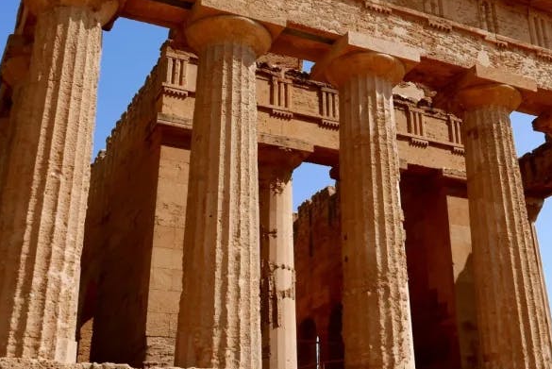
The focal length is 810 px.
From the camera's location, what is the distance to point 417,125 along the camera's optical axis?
17.5 m

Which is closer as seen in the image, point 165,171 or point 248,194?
point 248,194

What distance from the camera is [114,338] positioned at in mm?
15393

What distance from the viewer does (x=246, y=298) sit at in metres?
9.90

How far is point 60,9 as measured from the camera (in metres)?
10.7

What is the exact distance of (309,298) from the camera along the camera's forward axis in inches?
788

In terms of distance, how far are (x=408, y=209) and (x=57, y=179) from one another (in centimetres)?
1003

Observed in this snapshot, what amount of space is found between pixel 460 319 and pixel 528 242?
410cm

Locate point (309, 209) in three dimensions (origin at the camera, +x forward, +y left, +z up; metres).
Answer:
(20.76, -0.88, -0.64)

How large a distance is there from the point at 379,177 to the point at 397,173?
393mm

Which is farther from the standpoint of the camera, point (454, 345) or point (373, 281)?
point (454, 345)

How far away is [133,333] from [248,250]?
4787 mm

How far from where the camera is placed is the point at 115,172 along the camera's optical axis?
1781 cm

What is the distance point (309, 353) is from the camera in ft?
65.8

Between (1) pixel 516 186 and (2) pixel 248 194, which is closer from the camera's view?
(2) pixel 248 194

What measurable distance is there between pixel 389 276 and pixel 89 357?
29.3 ft

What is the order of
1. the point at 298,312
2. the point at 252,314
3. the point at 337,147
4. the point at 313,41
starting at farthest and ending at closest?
the point at 298,312
the point at 337,147
the point at 313,41
the point at 252,314

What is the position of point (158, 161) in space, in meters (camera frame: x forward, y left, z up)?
(14.46, 2.04, 0.41)

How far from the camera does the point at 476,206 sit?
12.8 meters

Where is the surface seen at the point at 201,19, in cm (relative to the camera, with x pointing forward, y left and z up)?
(1151, 106, 235)

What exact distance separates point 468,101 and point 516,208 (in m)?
2.01

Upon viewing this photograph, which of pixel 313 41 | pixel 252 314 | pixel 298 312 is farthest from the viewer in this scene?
pixel 298 312

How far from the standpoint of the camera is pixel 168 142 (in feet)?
48.0
